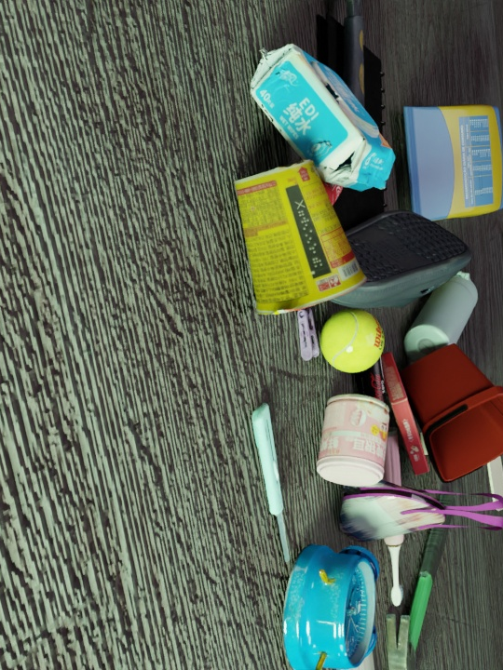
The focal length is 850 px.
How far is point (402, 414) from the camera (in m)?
1.030
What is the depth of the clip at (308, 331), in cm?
83.1
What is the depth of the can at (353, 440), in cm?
86.2
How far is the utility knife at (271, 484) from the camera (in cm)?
75.2
